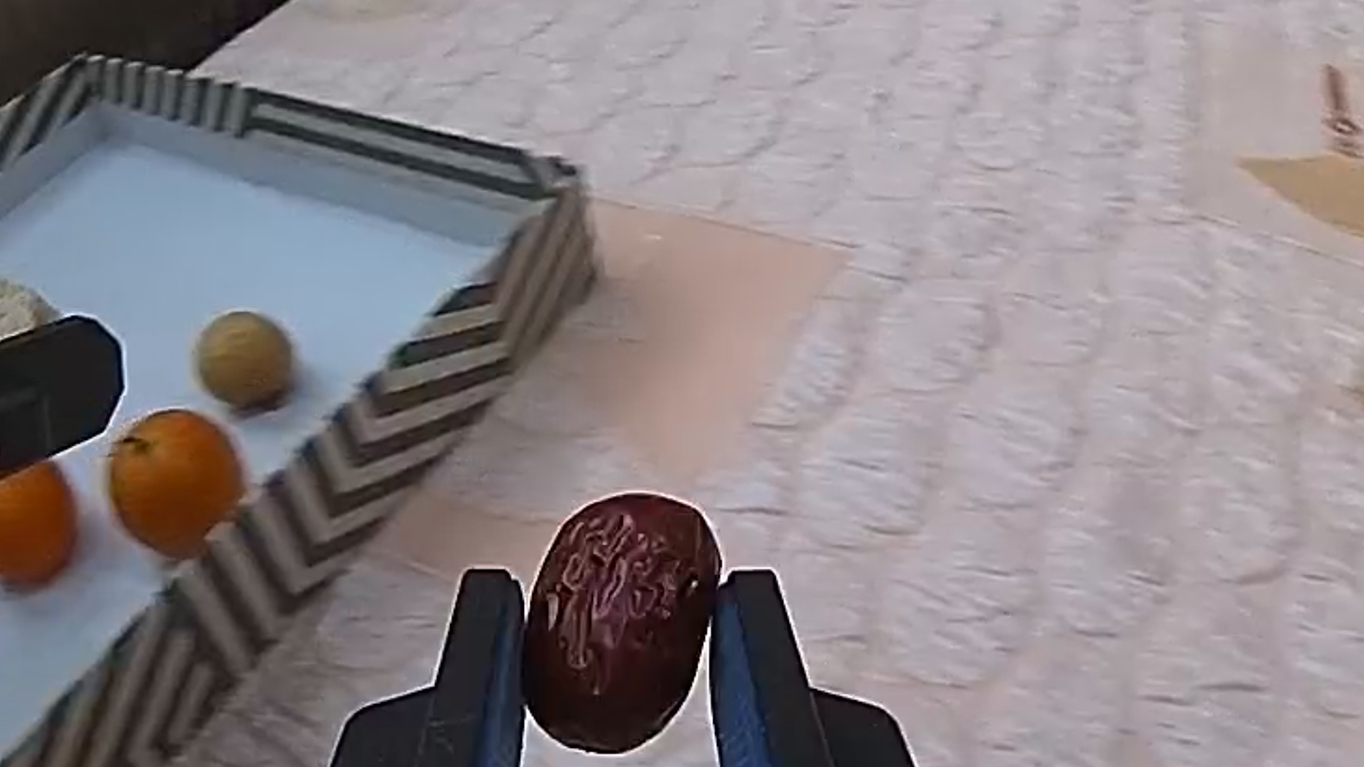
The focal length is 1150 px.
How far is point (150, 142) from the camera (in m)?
0.38
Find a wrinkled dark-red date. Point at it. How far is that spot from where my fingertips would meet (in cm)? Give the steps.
Where the fingertips would meet: pixel (602, 634), depth: about 12.9 cm
Wrinkled dark-red date: pixel (620, 646), depth: about 10.9 cm
Forward = object depth - fingertip depth = 10.9 - 12.9 = -2.0 cm
Right of the fingertips: about 0.2 cm
Down from the fingertips: about -0.4 cm
Total distance = sqrt(forward^2 + right^2 + down^2) = sqrt((-2.0)^2 + 0.2^2 + (-0.4)^2) = 2.0 cm
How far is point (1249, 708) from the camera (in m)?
0.18
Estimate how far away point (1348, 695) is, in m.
0.18
